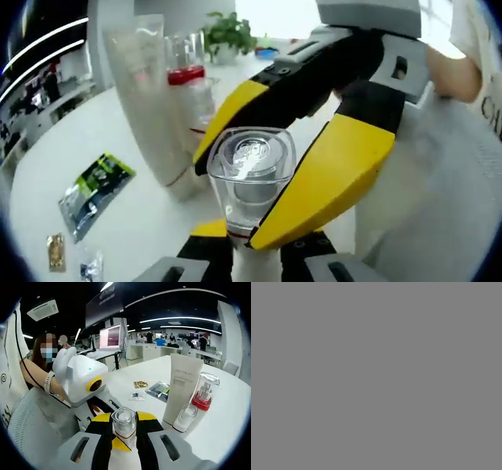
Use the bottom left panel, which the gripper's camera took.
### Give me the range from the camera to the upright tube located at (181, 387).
about 11.9 centimeters

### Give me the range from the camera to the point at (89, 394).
about 12.1 centimeters

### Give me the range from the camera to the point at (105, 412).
about 15.0 centimeters

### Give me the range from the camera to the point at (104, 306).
about 50.5 centimeters

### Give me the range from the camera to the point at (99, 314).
about 58.0 centimeters

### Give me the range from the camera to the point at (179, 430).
about 9.2 centimeters

